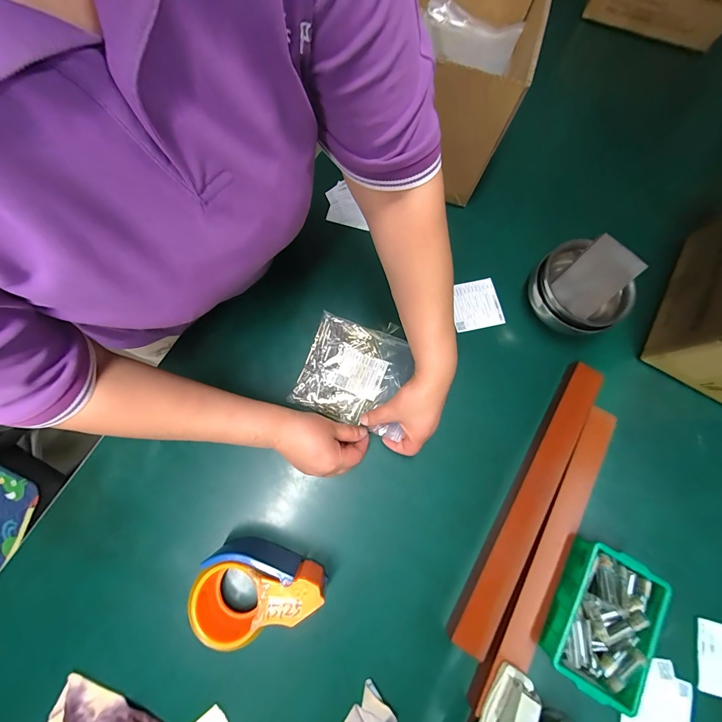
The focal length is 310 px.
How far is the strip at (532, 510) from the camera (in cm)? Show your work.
Edges: (585, 365), (461, 649)
Actual size ~ 41.8 cm
Size in pixels = sqrt((585 - 461)**2 + (649 - 365)**2) = 310 px
Distance = focal length * actual size / size in pixels = 310 * 41.8 / 310 = 41.8 cm
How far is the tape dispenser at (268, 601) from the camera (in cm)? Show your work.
Edges: (187, 601), (324, 600)
Actual size ~ 16.0 cm
Size in pixels = sqrt((324 - 187)**2 + (601 - 600)**2) = 137 px
Distance = focal length * actual size / size in pixels = 310 * 16.0 / 137 = 36.2 cm
